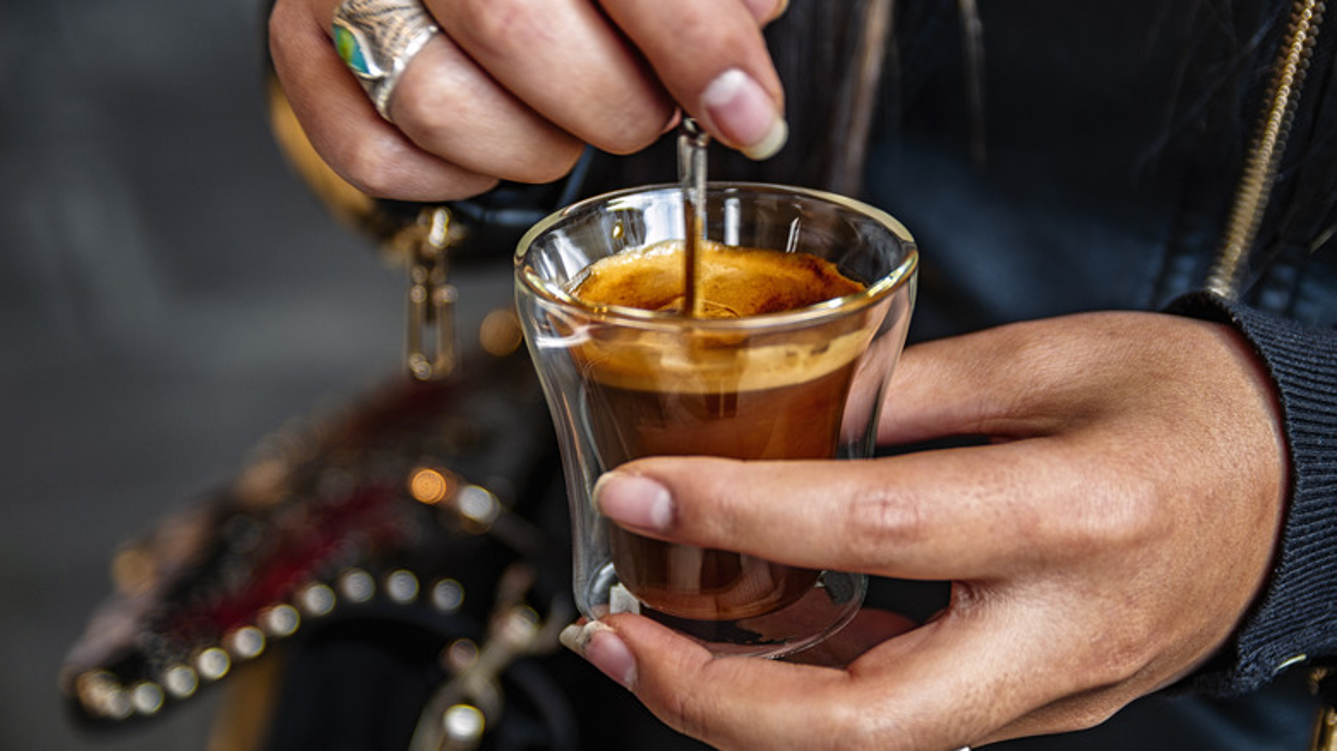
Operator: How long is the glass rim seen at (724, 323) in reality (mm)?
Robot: 60mm.
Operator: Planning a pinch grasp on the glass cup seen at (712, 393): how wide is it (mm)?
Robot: 56mm.
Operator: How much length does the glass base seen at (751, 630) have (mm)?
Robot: 44mm.
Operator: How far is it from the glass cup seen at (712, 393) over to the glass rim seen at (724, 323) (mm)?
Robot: 16mm.
